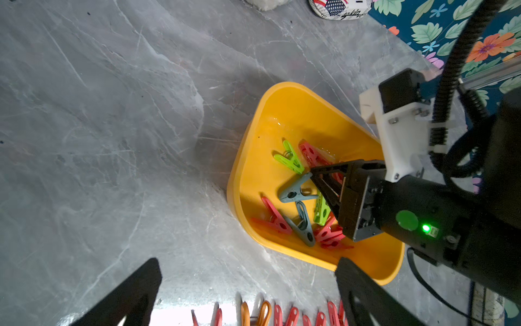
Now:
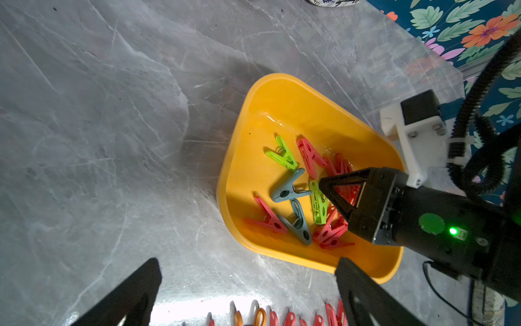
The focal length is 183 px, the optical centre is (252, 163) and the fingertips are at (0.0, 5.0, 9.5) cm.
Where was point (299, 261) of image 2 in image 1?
[303, 257]
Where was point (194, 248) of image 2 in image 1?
[205, 239]
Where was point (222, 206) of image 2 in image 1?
[232, 201]
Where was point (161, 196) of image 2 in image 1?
[176, 187]
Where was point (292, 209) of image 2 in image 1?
[297, 211]
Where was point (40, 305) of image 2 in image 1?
[63, 283]
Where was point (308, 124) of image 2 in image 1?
[314, 130]
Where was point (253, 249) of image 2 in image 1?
[261, 242]
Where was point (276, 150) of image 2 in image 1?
[284, 154]
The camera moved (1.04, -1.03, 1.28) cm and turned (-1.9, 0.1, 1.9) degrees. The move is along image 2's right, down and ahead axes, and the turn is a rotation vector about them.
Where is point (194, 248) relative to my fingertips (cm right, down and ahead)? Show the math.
Same point in image 1: (205, 239)
Lens distortion: small, but non-square pixels can throw off triangulation
Depth by eye ≈ 19.2 cm
Right of the camera ≈ -6.1 cm
Down from the camera ≈ 8.4 cm
From the fingertips = (right, down, depth) - fingertips = (-6.1, 8.4, 19.2) - (0.0, 5.0, 9.5) = (-6.1, 3.4, 9.7) cm
Would the fingertips close on that exact spot? no
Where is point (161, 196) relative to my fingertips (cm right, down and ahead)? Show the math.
Same point in image 1: (176, 187)
Lens distortion: small
Corrected for the turn = (176, 187) rotated by (1.9, -0.1, -1.9) degrees = (177, 183)
Shift in x = 177 - 161 = 16 px
Pixels from centre = 177 - 252 = -75 px
Depth = (focal length × move right - pixels from centre × move ahead) / shift = (183 × 1.04 - (-75) × 1.28) / 16 = (190.32 - (-96)) / 16 = 286.32 / 16 = 17.9 cm
Right of the camera ≈ -8.9 cm
Down from the camera ≈ 2.9 cm
From the fingertips = (right, down, depth) - fingertips = (-8.9, 2.9, 17.9) - (0.0, 5.0, 9.5) = (-8.9, -2.1, 8.4) cm
Would the fingertips close on that exact spot? no
